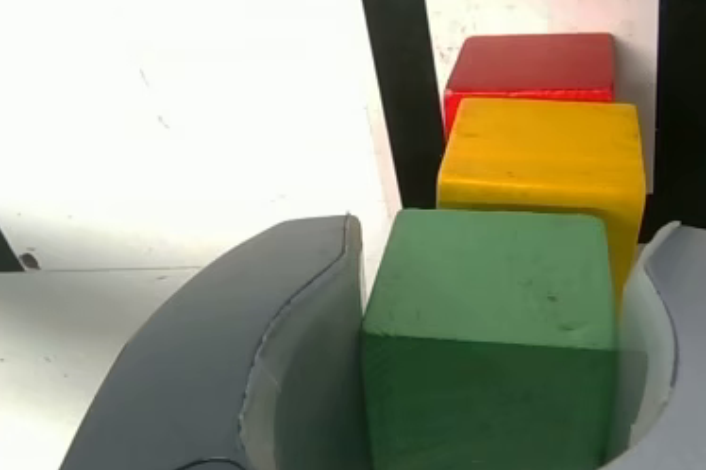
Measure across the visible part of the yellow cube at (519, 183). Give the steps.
Actual size ≈ 4.0 cm
Opposite edges: (440, 169), (642, 205)
Size in pixels = √((642 − 440)² + (205 − 169)²) = 205 px
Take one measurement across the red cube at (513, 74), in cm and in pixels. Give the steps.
Actual size ≈ 4.5 cm
Opposite edges: (446, 88), (612, 54)
Size in pixels = √((612 − 446)² + (88 − 54)²) = 169 px
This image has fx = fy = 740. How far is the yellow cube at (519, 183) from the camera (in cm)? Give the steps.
Depth = focal length × actual size / size in pixels = 740 × 4.0 / 205 = 14.4 cm
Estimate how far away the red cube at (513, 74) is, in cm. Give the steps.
Depth = focal length × actual size / size in pixels = 740 × 4.5 / 169 = 19.7 cm
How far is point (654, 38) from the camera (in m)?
0.198
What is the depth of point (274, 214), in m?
0.263
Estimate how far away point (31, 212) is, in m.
0.290
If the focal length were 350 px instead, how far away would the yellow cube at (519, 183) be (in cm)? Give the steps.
Depth = focal length × actual size / size in pixels = 350 × 4.0 / 205 = 6.8 cm
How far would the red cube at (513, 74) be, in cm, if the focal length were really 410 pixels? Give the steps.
Depth = focal length × actual size / size in pixels = 410 × 4.5 / 169 = 10.9 cm
